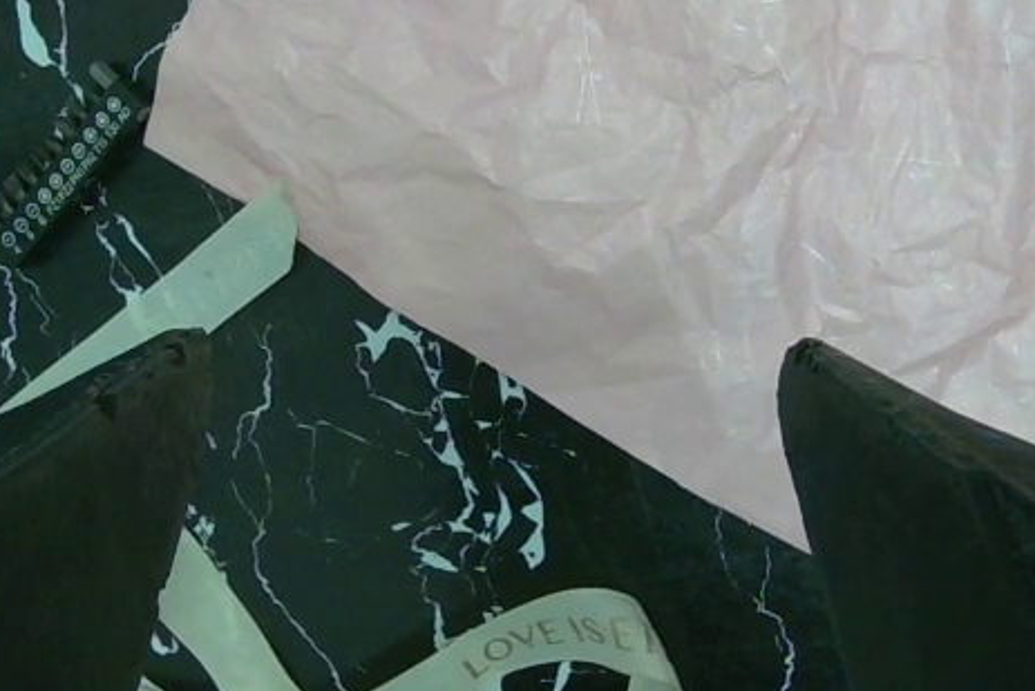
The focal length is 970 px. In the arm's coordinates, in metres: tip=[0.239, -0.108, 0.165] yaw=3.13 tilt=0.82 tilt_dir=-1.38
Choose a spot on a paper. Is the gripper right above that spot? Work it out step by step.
Paper: pixel (888, 25)
Going straight down, the gripper lands at: (600, 264)
Offset right in the image ≈ 0.080 m
Offset up in the image ≈ 0.068 m
Image right, in the arm's axes = (cos(yaw), sin(yaw)) = (cos(3.13), sin(3.13)) = (-1.000, 0.012)
Image up, in the arm's axes = (-sin(yaw), cos(yaw)) = (-0.012, -1.000)
Move = offset right × image right + offset up × image up = 0.080 × (-1.000, 0.012) + 0.068 × (-0.012, -1.000) = (-0.081, -0.067) m
Target = tip + move = (0.239, -0.108) + (-0.081, -0.067) = (0.158, -0.175) m
Length of the move = √((-0.081)² + (-0.067)²) = 0.105 m
Lined up (within 0.02 m)? 0.105 ≥ 0.02, so no
